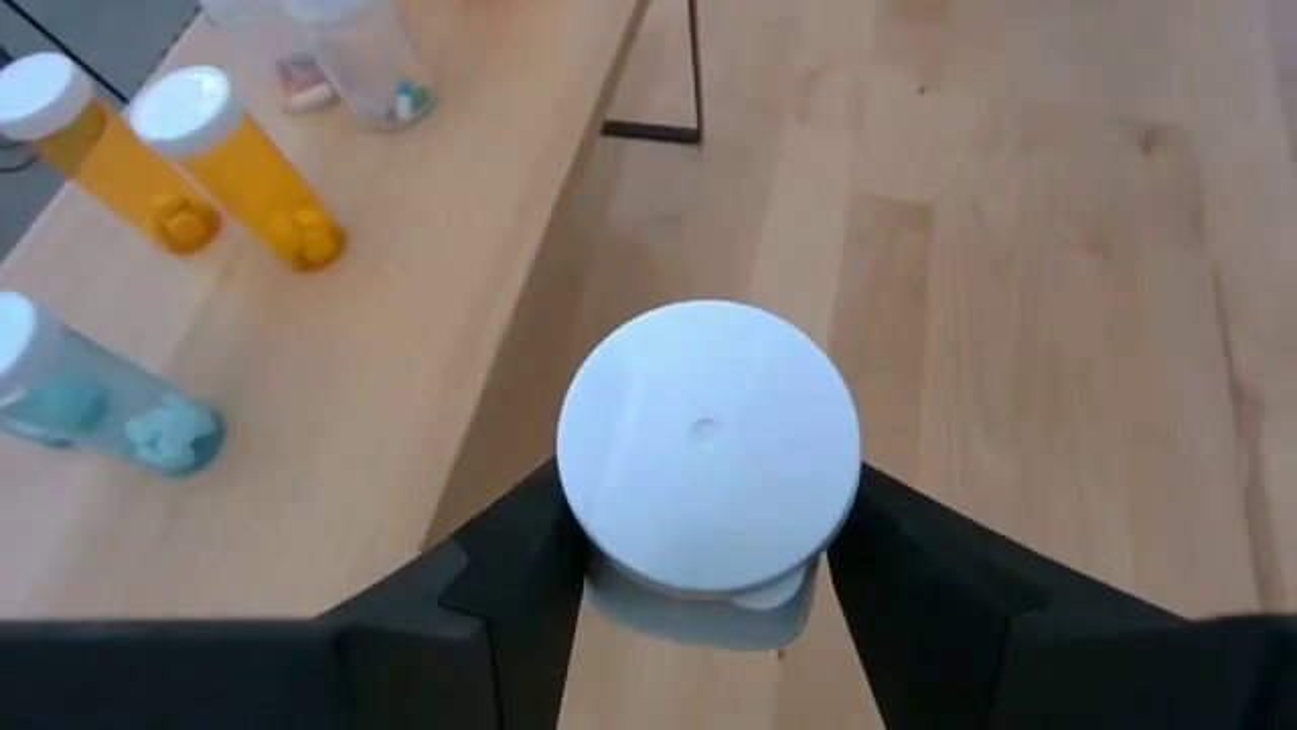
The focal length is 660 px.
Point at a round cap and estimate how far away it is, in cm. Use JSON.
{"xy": [710, 426], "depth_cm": 8.2}
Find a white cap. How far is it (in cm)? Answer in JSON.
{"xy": [47, 92], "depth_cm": 17.5}
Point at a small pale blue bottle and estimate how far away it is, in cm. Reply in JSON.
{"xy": [84, 402], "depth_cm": 15.4}
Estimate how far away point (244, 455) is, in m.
0.19
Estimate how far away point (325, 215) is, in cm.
20.7
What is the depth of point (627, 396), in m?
0.09
